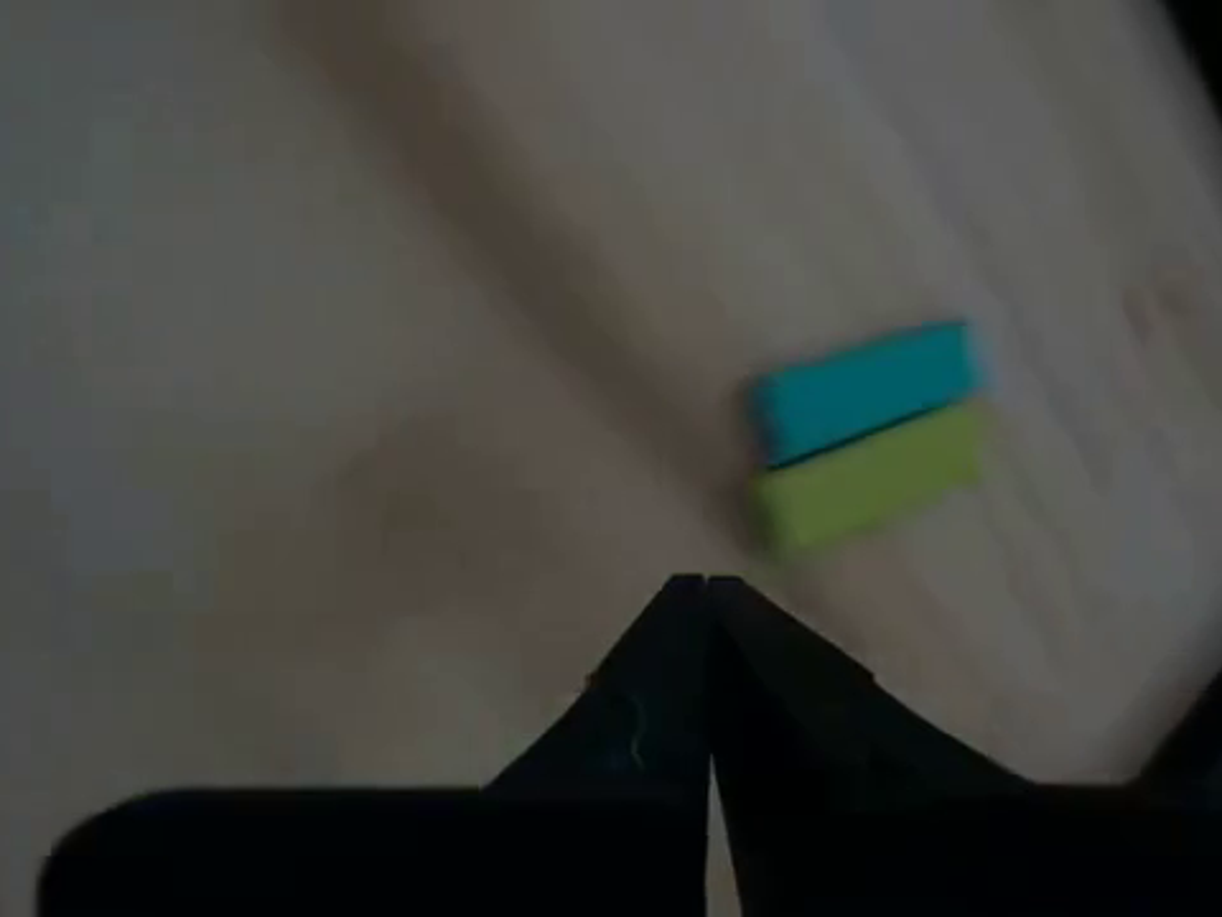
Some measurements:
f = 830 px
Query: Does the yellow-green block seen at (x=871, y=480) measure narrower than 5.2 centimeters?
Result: yes
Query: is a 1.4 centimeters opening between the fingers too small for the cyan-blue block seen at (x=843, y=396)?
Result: yes
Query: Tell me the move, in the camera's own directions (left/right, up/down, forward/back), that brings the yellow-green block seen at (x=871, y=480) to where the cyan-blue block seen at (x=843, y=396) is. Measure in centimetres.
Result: left 0.9, up 2.5, back 0.4
